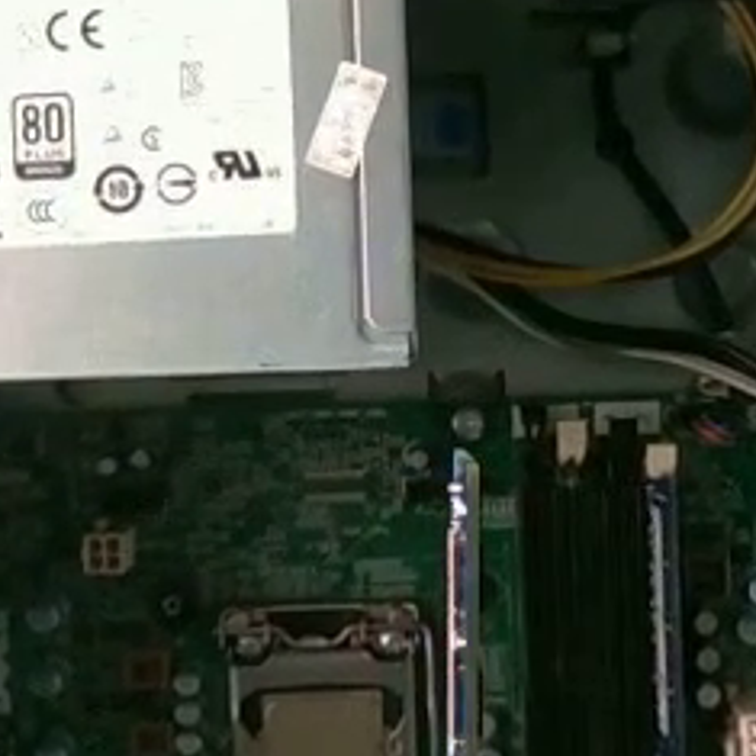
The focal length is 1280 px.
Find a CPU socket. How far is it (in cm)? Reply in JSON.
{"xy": [329, 677], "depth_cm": 31.6}
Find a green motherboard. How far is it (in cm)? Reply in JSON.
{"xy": [156, 651], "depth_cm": 31.8}
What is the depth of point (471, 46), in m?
0.329
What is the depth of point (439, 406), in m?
0.321
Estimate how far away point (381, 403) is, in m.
0.321
